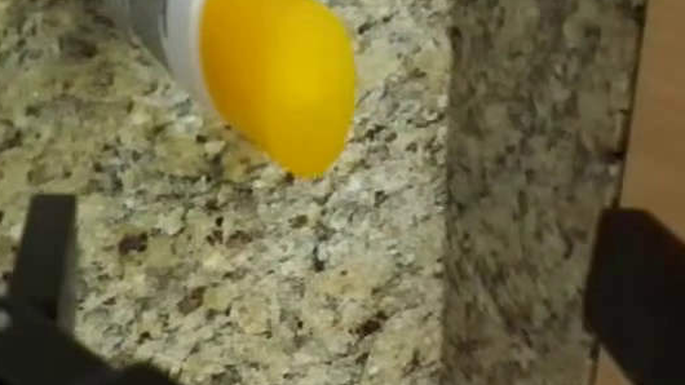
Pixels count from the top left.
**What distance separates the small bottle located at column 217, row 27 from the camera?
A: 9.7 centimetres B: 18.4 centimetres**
B

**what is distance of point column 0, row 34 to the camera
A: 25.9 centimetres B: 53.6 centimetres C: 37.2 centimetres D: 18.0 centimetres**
A

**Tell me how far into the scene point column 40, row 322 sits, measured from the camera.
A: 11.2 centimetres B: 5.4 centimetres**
A

